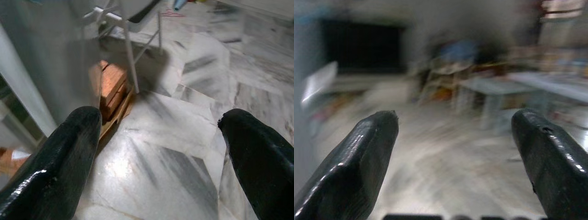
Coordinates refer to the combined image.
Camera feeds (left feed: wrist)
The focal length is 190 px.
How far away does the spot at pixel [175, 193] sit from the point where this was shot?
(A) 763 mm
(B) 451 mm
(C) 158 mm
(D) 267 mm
A
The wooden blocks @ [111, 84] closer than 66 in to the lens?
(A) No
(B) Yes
B
